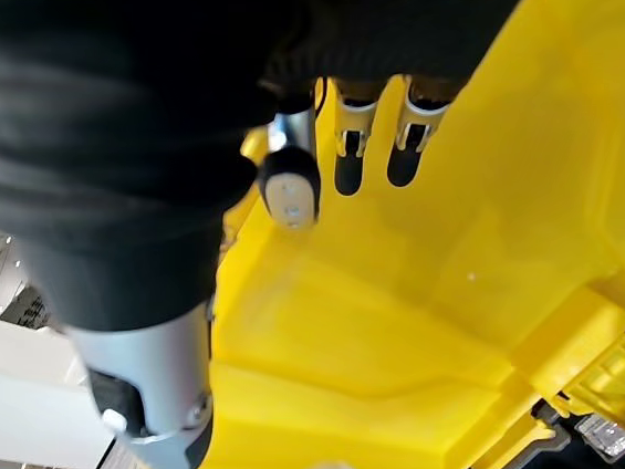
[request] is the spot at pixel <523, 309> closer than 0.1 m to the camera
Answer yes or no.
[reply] No
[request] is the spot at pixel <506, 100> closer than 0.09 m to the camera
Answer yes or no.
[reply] No
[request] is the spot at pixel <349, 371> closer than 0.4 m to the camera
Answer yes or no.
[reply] Yes
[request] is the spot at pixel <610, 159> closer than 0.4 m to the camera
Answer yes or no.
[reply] Yes
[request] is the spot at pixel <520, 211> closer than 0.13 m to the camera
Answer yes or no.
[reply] No
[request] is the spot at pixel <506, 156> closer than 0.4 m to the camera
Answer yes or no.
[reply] Yes
